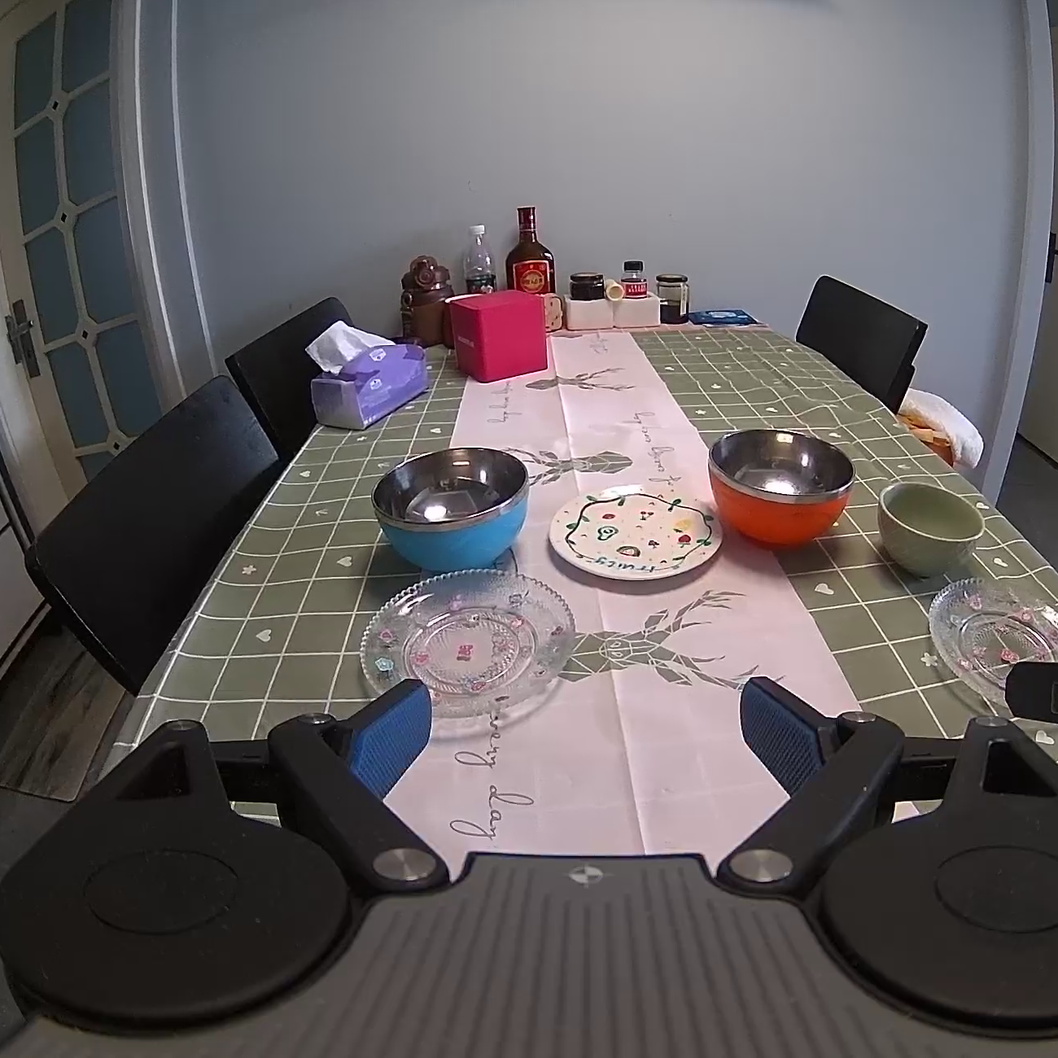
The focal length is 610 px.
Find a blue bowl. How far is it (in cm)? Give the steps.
Location: (443, 531)
Edges: (377, 518), (525, 501)
Size in the image = √((525 - 377)² + (518 - 501)²) = 149 px
Real size ≈ 11.6 cm
Depth = focal length × real size / size in the image = 610 × 11.6 / 149 = 47.5 cm
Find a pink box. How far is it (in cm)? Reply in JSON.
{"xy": [498, 332], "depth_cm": 88.1}
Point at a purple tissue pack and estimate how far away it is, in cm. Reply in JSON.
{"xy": [385, 376], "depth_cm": 79.2}
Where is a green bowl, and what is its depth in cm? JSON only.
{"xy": [928, 538], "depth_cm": 42.3}
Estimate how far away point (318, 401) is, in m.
0.785
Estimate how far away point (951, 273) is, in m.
1.224
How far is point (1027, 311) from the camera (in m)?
1.252
